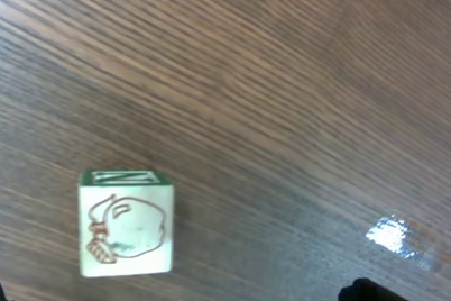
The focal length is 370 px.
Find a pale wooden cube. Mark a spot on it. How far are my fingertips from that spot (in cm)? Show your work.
Where the fingertips would meet: at (175, 299), depth: about 9.5 cm
Pale wooden cube: at (125, 195), depth: about 11.5 cm
Forward = object depth - fingertip depth = 11.5 - 9.5 = 2.0 cm
Right of the fingertips: about -1.6 cm
Down from the fingertips: about -2.6 cm
Straight-line distance = sqrt(forward^2 + right^2 + down^2) = sqrt(2.0^2 + (-1.6)^2 + (-2.6)^2) = 3.6 cm
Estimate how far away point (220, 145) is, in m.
0.151
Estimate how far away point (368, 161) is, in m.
0.168
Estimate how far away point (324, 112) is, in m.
0.159
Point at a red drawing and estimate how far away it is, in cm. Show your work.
Position in the image: (127, 226)
Edges: (88, 228), (164, 231)
Size in pixels = sqrt((164 - 88)^2 + (231 - 228)^2) = 76 px
True size: about 2.4 cm
Distance from the camera = focal length * true size / size in pixels = 370 * 2.4 / 76 = 11.7 cm
